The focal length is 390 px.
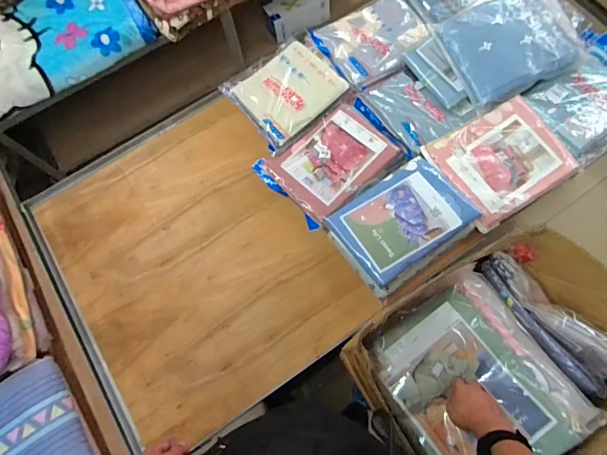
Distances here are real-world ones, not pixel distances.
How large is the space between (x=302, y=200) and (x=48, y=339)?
0.800 metres

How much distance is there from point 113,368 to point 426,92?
4.090 ft

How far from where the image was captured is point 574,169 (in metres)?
1.137

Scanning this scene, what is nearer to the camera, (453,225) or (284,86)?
(453,225)

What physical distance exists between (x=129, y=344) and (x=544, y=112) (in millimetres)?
1397

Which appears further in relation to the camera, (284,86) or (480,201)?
(284,86)

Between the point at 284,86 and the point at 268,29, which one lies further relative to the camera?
the point at 268,29

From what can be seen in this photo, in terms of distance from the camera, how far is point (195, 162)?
1.299 metres

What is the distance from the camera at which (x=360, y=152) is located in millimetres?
1209

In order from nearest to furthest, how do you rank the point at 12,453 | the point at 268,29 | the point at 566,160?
1. the point at 12,453
2. the point at 566,160
3. the point at 268,29

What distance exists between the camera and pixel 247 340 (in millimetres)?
1114

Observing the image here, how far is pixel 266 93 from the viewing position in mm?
1277

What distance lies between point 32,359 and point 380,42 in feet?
4.576

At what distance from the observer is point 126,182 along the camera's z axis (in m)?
1.276

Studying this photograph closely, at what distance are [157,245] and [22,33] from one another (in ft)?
3.008

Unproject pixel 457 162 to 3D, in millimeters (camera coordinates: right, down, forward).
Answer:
(456, -192, 1154)

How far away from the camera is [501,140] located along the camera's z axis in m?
1.165

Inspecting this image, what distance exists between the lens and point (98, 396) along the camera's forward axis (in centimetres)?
102.6

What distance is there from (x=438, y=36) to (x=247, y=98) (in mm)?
636

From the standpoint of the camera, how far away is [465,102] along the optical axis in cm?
121.8

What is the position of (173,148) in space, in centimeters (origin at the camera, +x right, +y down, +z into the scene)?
(-43.8, -26.6, 131.0)

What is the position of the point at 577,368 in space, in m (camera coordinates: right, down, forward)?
(0.583, 0.301, 0.830)

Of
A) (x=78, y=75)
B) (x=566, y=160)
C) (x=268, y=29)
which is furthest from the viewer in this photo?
(x=268, y=29)
